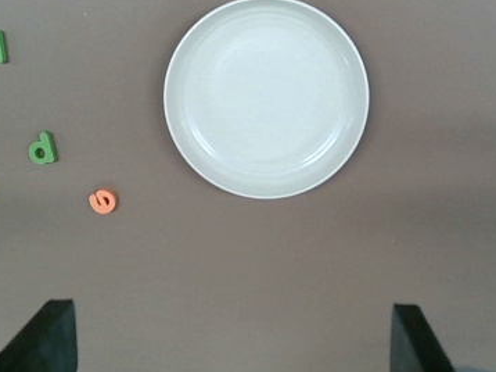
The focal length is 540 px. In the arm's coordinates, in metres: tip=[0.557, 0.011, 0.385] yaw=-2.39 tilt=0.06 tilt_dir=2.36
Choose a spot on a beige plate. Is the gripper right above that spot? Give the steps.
Beige plate: pixel (266, 99)
Where the gripper would land: (258, 113)
Gap right in the image ~ 0.009 m
Gap up in the image ~ 0.014 m
Image right, in the arm's axes = (cos(yaw), sin(yaw)) = (cos(-2.39), sin(-2.39)) = (-0.731, -0.683)
Image up, in the arm's axes = (-sin(yaw), cos(yaw)) = (0.683, -0.731)
Move = gap right * image right + gap up * image up = 0.009 * (-0.731, -0.683) + 0.014 * (0.683, -0.731) = (0.003, -0.016) m
Target = tip + move = (0.557, 0.011) + (0.003, -0.016) = (0.560, -0.005) m
Distance to move = sqrt(0.003**2 + (-0.016)**2) = 0.016 m
Lined up (within 0.02 m)? 0.016 < 0.02, so yes
